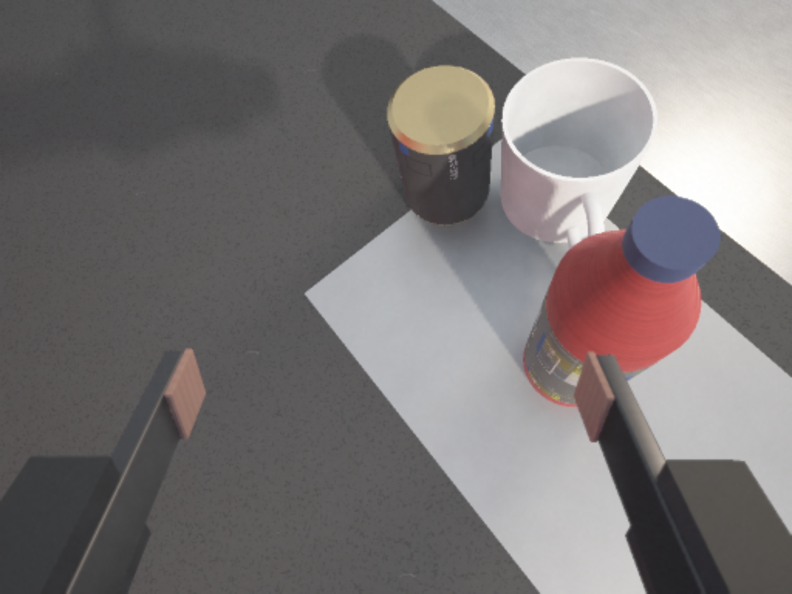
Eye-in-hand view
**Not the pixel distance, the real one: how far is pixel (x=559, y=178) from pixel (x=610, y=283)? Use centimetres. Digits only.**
13.6

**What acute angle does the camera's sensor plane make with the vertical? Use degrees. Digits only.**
69

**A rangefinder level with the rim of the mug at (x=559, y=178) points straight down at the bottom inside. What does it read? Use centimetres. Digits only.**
9.2

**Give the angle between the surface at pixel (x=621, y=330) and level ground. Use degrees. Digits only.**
64

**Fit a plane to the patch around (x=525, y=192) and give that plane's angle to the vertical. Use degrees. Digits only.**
2

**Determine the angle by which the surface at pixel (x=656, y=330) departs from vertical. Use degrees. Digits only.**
26

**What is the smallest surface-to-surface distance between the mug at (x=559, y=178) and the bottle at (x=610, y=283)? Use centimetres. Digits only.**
2.2

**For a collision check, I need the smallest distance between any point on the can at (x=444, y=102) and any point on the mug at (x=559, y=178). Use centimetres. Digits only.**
0.6

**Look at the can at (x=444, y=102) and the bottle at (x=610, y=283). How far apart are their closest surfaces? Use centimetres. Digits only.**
10.8

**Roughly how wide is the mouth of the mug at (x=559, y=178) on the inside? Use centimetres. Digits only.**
9.5

